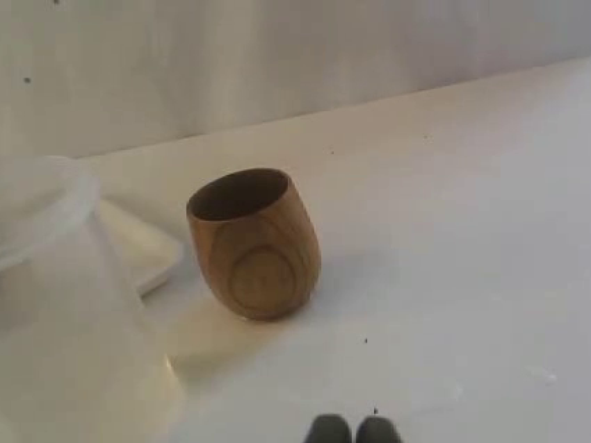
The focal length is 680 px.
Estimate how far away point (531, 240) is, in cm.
47.6
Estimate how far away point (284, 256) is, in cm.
43.5
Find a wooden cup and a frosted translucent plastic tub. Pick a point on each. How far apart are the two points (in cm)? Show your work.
Wooden cup: at (256, 246), depth ≈ 42.5 cm
Frosted translucent plastic tub: at (15, 283), depth ≈ 31.7 cm
Gap in the image plane ≈ 10.0 cm
Depth gap = 42.5 - 31.7 = 10.8 cm
Total distance = sqrt(gap in the image plane^2 + depth gap^2) = sqrt(10.0^2 + 10.8^2) = 14.7 cm
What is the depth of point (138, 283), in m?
0.53
